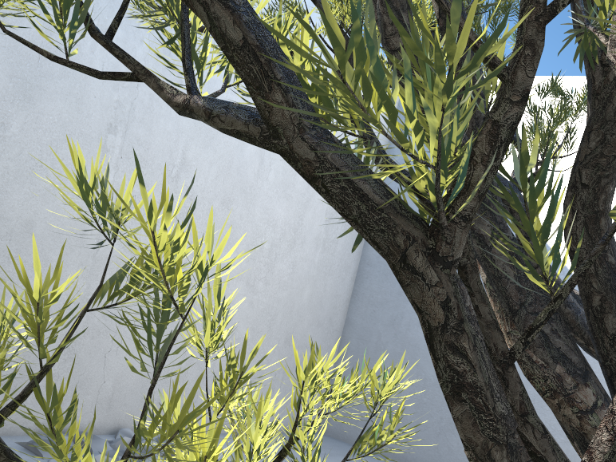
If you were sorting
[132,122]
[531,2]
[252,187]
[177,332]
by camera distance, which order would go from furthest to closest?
[252,187], [132,122], [177,332], [531,2]

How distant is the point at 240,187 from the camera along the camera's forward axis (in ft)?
13.6

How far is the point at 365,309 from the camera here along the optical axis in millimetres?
5139

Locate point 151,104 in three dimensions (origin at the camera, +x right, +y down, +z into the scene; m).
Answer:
(-0.77, -0.62, 3.55)

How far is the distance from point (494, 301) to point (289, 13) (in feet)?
2.30

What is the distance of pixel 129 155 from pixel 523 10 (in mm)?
3427

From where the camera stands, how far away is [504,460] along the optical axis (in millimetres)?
214

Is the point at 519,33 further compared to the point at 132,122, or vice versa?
the point at 132,122

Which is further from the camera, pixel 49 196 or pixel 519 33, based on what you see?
pixel 49 196

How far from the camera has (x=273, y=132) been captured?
223 mm

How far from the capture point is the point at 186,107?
26 cm

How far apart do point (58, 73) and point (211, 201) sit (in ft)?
3.65

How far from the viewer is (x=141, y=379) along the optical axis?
3.71m

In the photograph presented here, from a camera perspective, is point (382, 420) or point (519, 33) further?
point (382, 420)

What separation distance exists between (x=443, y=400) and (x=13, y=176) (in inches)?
118

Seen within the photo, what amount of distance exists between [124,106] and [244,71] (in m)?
3.37

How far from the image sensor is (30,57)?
3.03 meters

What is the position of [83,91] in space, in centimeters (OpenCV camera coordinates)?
(-101, -62, 325)

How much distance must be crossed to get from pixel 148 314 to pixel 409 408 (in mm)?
4702

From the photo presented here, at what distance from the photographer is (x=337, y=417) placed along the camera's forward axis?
16.6 ft

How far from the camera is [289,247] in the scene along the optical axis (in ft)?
15.0

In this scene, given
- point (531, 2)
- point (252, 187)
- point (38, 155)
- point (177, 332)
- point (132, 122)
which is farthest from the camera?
point (252, 187)

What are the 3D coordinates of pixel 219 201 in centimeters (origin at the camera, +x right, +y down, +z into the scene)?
(-50, -16, 401)
